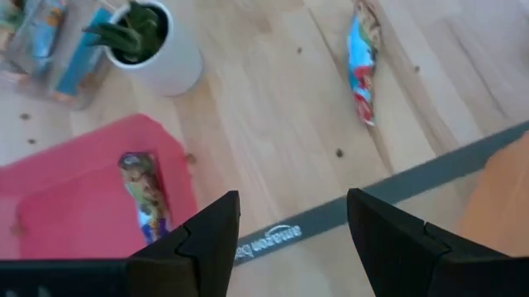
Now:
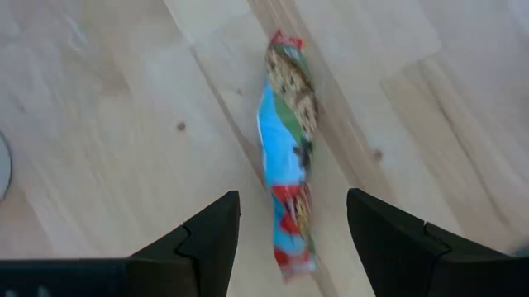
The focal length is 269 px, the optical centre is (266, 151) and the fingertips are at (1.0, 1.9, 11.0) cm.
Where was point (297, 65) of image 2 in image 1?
[372, 11]
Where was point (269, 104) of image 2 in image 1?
[356, 29]
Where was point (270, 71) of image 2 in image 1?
[358, 10]
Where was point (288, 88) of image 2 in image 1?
[367, 21]
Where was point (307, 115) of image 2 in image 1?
[376, 38]
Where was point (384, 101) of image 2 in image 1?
[423, 39]
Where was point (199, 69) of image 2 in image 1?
[312, 19]
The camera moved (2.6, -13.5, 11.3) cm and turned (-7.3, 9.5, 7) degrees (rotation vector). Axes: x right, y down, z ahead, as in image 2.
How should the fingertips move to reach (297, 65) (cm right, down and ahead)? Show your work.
In image 1: (372, 11)
Lens distortion: small
Corrected for the turn = (372, 11) rotated by (7.3, -9.5, -7) degrees = (309, -38)
Disparity in y = -38 - 65 = -103 px
Pixels from centre = -38 - 151 = -189 px
Depth = (focal length * move down - pixels from centre * move ahead) / disparity = (269 * (-13.5) - (-189) * 11.3) / (-103) = (-3631.5 - (-2135.7)) / (-103) = -1495.8 / (-103) = 14.5 cm
Right of the camera = (x - centre x) * depth / focal length = (297 - 266) * 14.5 / 269 = 1.7 cm
Down from the camera = (y - centre y) * depth / focal length = (65 - 151) * 14.5 / 269 = -4.6 cm
Offset = (right, down, depth) - fingertips = (1.7, -4.6, 14.5) - (1.0, 1.9, 11.0) = (0.7, -6.5, 3.5) cm
Between the fingers? no
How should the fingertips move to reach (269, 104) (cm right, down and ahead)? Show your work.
In image 1: (356, 29)
Lens distortion: small
Corrected for the turn = (356, 29) rotated by (7.3, -9.5, -7) degrees = (295, -17)
Disparity in y = -17 - 104 = -121 px
Pixels from centre = -17 - 151 = -168 px
Depth = (focal length * move down - pixels from centre * move ahead) / disparity = (269 * (-13.5) - (-168) * 11.3) / (-121) = (-3631.5 - (-1898.4)) / (-121) = -1733.1 / (-121) = 14.3 cm
Right of the camera = (x - centre x) * depth / focal length = (269 - 266) * 14.3 / 269 = 0.2 cm
Down from the camera = (y - centre y) * depth / focal length = (104 - 151) * 14.3 / 269 = -2.5 cm
Offset = (right, down, depth) - fingertips = (0.2, -2.5, 14.3) - (1.0, 1.9, 11.0) = (-0.8, -4.4, 3.3) cm
Between the fingers? no
